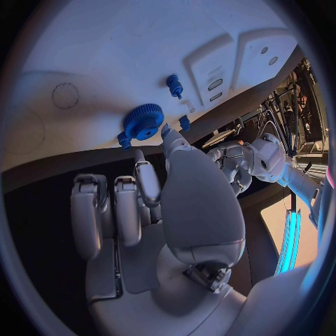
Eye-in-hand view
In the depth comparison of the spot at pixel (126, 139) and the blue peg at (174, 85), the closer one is the blue peg at (174, 85).
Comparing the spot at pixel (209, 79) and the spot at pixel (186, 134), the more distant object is the spot at pixel (186, 134).
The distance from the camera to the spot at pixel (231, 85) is 0.118 m.
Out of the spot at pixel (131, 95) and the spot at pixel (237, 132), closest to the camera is the spot at pixel (131, 95).
